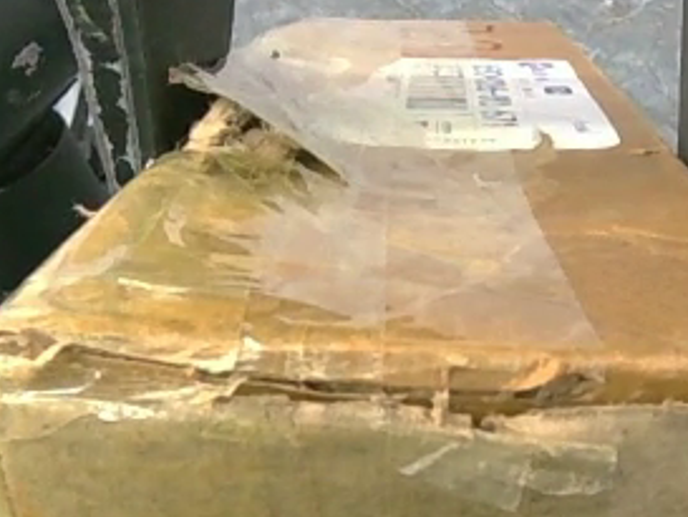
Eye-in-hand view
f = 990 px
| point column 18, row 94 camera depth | 36.8 cm |
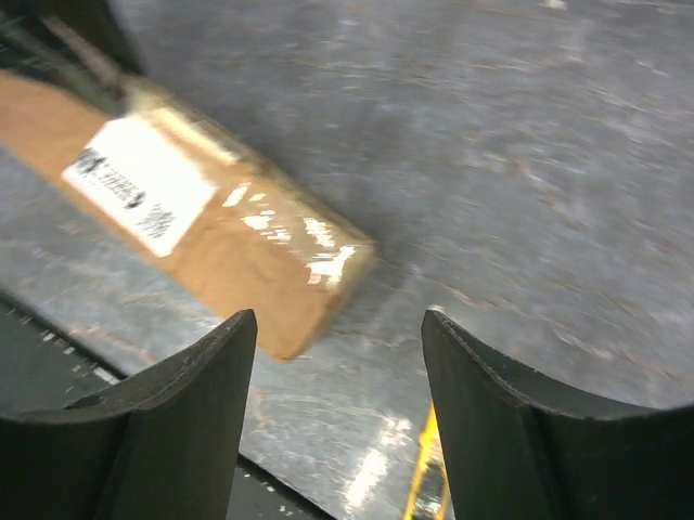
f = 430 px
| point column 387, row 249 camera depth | 27.2 cm |
